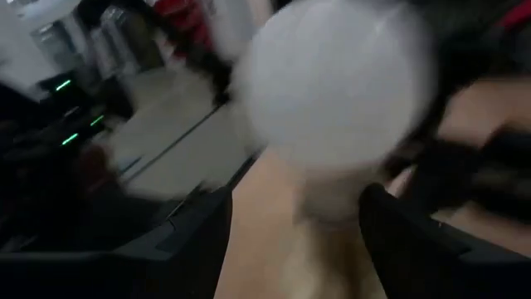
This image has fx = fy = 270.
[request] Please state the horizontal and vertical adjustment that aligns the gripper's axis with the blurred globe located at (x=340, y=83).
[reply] right: 0.5 inches and up: 1.8 inches
